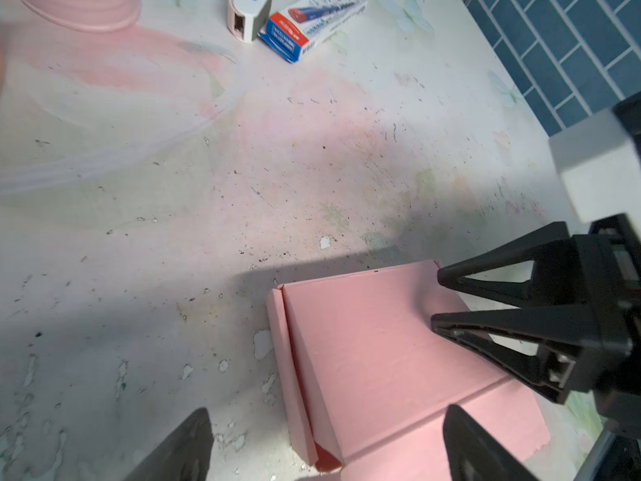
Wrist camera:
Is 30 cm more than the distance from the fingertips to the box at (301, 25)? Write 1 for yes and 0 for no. 0
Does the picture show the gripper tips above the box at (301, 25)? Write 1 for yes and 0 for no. 0
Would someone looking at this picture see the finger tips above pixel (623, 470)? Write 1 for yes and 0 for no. 1
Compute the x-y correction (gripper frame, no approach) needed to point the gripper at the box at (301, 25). 2.3 cm left / 18.1 cm up
